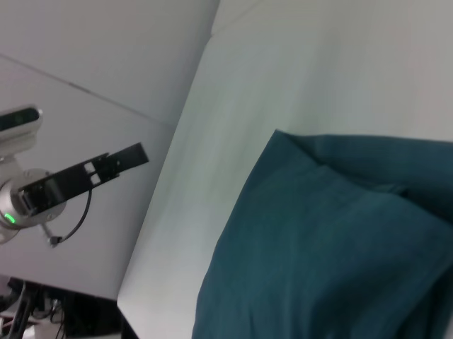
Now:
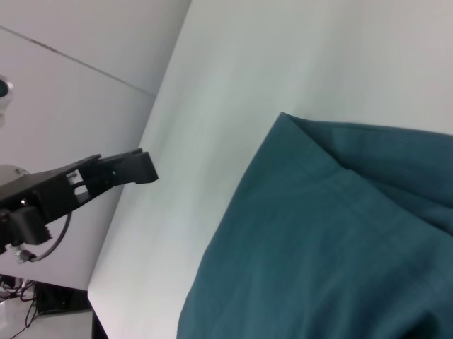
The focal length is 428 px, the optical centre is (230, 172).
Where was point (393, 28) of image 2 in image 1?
[356, 62]
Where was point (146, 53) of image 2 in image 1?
[167, 89]
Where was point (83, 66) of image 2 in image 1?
[114, 102]
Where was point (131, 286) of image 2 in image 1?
[157, 288]
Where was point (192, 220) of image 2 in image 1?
[209, 224]
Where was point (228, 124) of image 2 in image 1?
[237, 144]
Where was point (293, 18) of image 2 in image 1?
[286, 57]
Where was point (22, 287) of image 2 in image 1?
[52, 310]
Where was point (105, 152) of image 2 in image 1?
[132, 176]
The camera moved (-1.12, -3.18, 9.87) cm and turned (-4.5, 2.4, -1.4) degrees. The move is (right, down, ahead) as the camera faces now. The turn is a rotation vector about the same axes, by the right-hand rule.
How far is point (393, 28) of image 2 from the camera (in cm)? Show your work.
Same point in image 1: (356, 62)
Lens distortion: small
Without the rotation = (356, 62) rotated by (4.5, -2.4, 1.4) degrees = (343, 30)
Parallax in x = 343 − 393 = -50 px
Pixels from centre = 343 − 230 = 113 px
Depth = (focal length × move right − pixels from centre × move ahead) ÷ parallax = (428 × (-1.12) − 113 × 9.87) ÷ (-50) = (-479.36 − 1115.31) ÷ (-50) = -1594.67 ÷ (-50) = 31.9 cm
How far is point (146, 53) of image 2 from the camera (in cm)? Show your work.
Same point in image 1: (167, 89)
Lens distortion: small
Without the rotation = (167, 89) rotated by (4.5, -2.4, 1.4) degrees = (150, 51)
Parallax in x = 150 − 146 = 4 px, too small to triangulate
Estimated depth ≈ 84.7 cm
